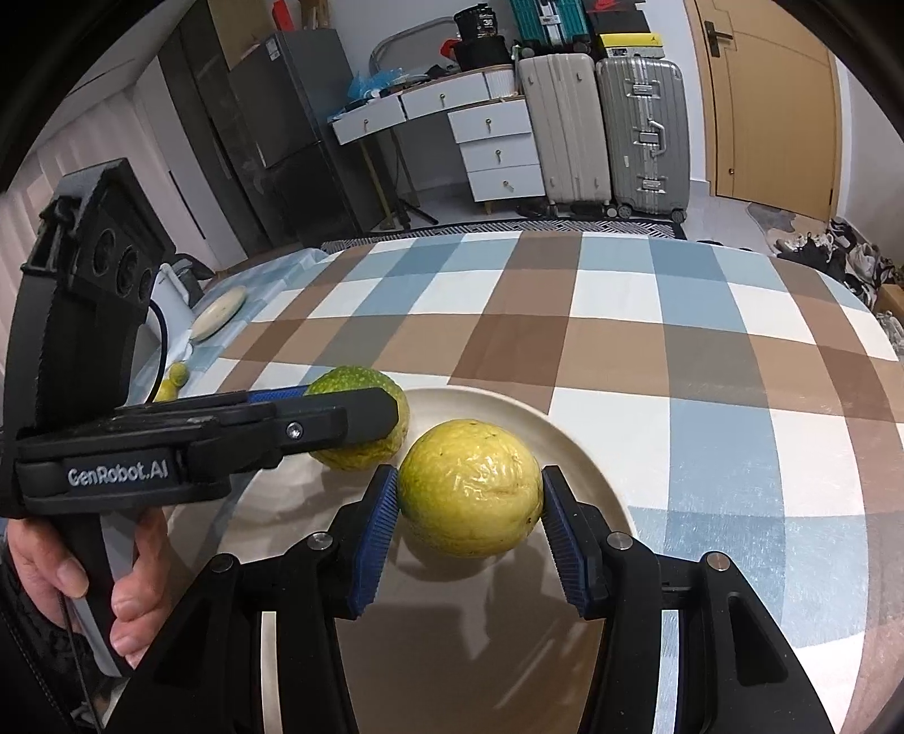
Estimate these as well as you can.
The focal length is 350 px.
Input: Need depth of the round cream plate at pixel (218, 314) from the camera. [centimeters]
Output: 67.1 centimeters
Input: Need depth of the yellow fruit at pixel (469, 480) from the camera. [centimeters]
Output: 9.9 centimeters
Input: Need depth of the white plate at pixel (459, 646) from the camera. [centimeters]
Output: 11.1 centimeters
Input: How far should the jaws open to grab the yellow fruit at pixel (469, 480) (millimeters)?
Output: 47 millimeters
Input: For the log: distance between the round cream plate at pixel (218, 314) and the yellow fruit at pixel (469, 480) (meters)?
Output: 0.863 meters
